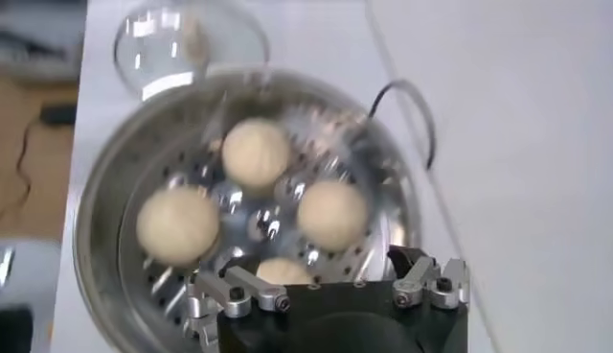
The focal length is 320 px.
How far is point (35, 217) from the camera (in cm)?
111.7
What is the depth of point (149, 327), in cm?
27.1
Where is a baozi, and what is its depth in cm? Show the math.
Position in the image: (254, 152)
Edges: (238, 181), (274, 124)
Span in the image = √((274 − 238)² + (181 − 124)²) = 67 px
Real span ≈ 7.5 cm
Depth = focal length × real span ÷ span in the image = 320 × 7.5 ÷ 67 = 35.8 cm
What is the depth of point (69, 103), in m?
1.323
